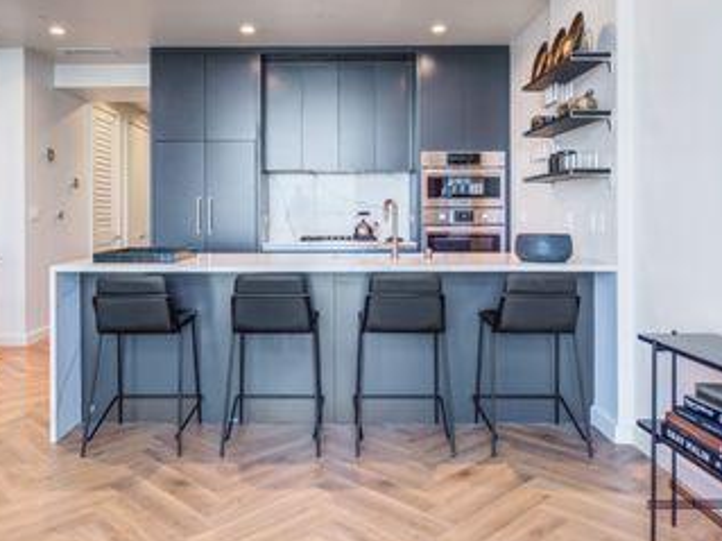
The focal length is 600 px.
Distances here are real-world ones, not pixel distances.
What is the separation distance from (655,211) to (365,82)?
3254 millimetres

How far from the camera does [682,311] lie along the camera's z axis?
276 cm

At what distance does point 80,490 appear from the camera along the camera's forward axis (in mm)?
2702

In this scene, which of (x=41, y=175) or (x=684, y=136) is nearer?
(x=684, y=136)

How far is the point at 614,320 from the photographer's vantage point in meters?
3.31

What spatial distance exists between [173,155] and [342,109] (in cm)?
164

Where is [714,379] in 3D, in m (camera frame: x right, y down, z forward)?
(1.44, 0.43, 2.58)

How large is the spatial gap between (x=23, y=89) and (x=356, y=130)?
3.11 meters

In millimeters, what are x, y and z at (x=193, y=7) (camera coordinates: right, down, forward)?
(-1258, -1972, 4301)

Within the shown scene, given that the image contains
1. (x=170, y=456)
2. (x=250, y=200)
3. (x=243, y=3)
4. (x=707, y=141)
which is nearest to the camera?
(x=707, y=141)

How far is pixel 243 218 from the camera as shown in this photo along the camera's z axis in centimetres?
555

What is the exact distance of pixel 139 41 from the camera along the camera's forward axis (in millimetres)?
5221

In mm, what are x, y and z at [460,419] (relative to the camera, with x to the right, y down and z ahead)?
(555, 827, 3529)

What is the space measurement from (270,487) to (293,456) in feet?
1.13

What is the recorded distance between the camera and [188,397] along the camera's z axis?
3380mm

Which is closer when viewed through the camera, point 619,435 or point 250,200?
point 619,435

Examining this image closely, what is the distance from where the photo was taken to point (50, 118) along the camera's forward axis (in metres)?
5.84

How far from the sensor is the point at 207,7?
14.1 ft

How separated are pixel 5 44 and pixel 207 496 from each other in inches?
185

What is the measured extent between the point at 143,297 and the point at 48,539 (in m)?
1.10

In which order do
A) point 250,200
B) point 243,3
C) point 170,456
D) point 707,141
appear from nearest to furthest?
point 707,141 → point 170,456 → point 243,3 → point 250,200

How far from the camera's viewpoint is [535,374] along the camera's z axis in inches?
139
